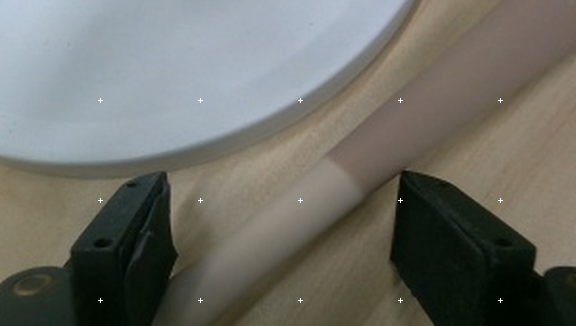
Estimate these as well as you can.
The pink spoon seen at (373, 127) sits 11.2 cm from the camera.
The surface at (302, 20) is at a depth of 12.0 cm.
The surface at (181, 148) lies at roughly 10.8 cm from the camera.
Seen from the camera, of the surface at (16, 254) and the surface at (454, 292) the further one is the surface at (16, 254).
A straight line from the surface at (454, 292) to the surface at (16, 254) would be 11.1 cm long.
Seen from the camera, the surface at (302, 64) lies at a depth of 11.5 cm.
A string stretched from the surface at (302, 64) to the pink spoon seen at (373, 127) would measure 2.6 cm.
